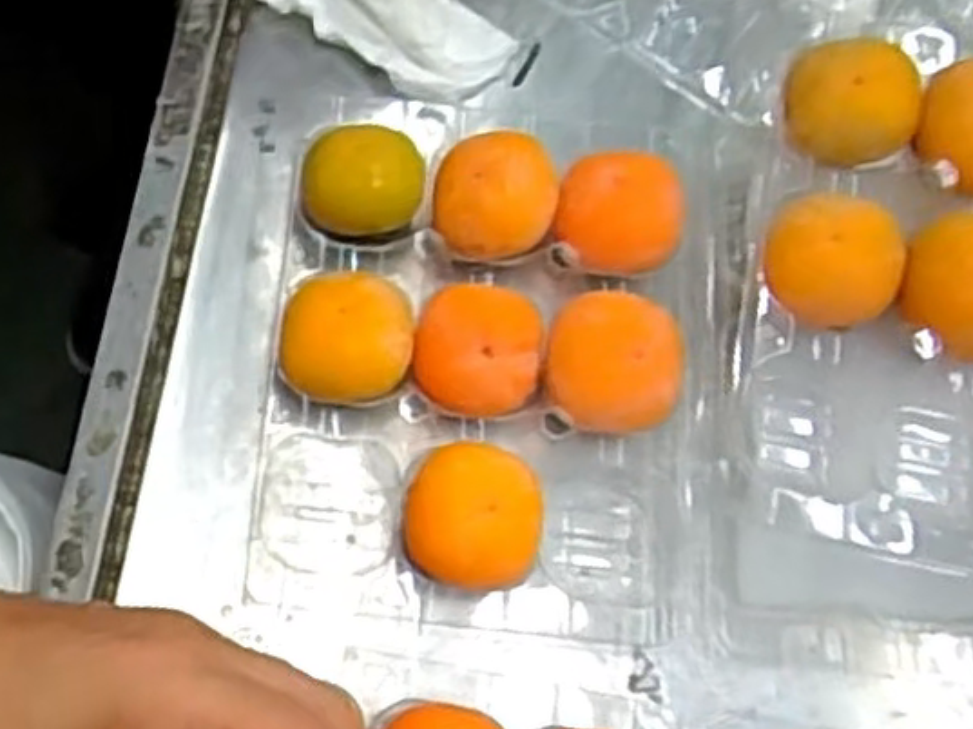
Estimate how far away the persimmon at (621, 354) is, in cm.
46.8
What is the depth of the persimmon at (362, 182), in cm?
49.5
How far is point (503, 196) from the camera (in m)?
0.471
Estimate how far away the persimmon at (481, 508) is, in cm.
45.2
